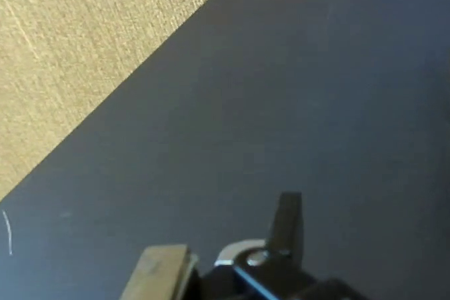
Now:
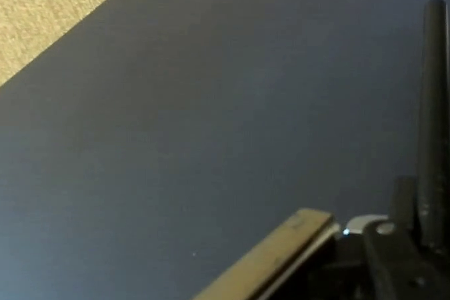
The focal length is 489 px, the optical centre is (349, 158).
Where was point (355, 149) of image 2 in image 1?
[399, 161]
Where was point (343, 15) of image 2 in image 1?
[378, 52]
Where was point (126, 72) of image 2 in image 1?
[198, 99]
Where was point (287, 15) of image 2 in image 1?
[329, 51]
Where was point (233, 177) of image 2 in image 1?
[302, 182]
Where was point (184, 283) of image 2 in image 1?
hidden
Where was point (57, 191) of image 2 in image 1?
[161, 193]
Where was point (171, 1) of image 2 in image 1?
[226, 38]
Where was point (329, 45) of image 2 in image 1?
[369, 77]
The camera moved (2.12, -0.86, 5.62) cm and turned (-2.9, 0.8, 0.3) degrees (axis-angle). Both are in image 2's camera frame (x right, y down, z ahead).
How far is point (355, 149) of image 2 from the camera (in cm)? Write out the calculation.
In image 1: (399, 161)
Lens distortion: small
Corrected for the turn = (399, 161) rotated by (2.9, -0.8, -0.3) degrees = (392, 136)
Disparity in x = 392 - 355 = 37 px
Pixels from centre = 392 - 349 = 43 px
Depth = (focal length · move right - pixels from centre · move ahead) / disparity = (489 · 2.12 - 43 · 5.62) / 37 = (1036.68 - 241.66) / 37 = 795.02 / 37 = 21.5 cm
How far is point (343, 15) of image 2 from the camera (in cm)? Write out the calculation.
In image 1: (378, 52)
Lens distortion: small
Corrected for the turn = (378, 52) rotated by (2.9, -0.8, -0.3) degrees = (371, 26)
Disparity in x = 371 - 343 = 28 px
Pixels from centre = 371 - 349 = 22 px
Depth = (focal length · move right - pixels from centre · move ahead) / disparity = (489 · 2.12 - 22 · 5.62) / 28 = (1036.68 - 123.64) / 28 = 913.04 / 28 = 32.6 cm
